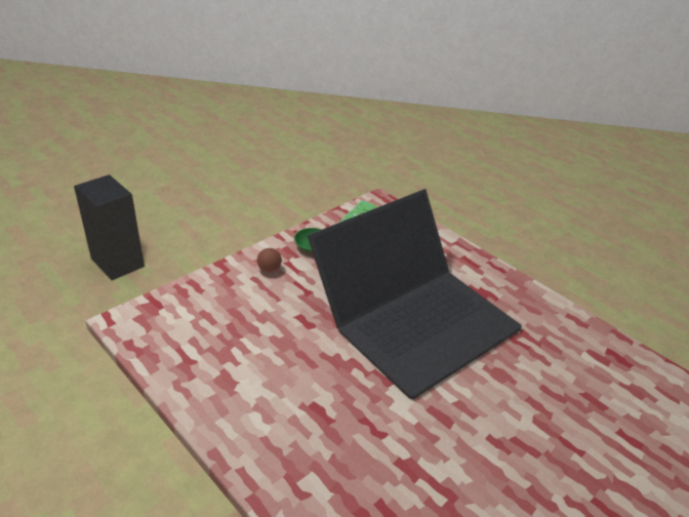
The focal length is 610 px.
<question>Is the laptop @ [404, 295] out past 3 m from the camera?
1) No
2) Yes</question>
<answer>1) No</answer>
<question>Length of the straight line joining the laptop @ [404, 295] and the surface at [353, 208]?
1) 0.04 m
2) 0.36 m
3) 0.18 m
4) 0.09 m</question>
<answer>2) 0.36 m</answer>
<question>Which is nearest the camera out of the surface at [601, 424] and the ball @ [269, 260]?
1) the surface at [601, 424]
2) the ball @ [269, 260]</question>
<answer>1) the surface at [601, 424]</answer>
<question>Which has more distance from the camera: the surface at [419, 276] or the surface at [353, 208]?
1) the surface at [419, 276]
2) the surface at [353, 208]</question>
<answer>2) the surface at [353, 208]</answer>
